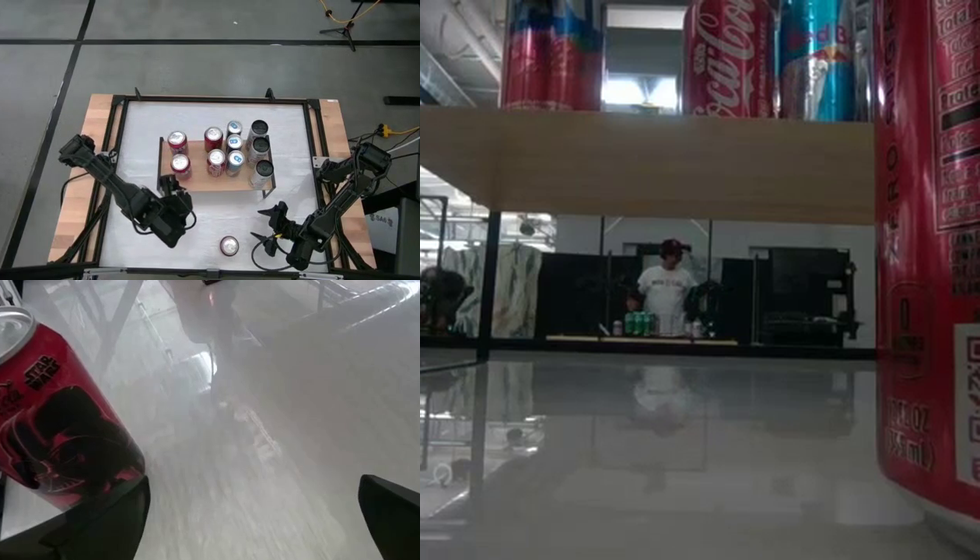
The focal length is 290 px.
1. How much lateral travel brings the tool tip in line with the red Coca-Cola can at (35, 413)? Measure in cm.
9.3 left
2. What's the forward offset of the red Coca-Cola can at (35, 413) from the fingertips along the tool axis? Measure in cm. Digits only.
2.1
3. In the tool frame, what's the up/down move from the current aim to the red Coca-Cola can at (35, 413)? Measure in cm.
2.4 up
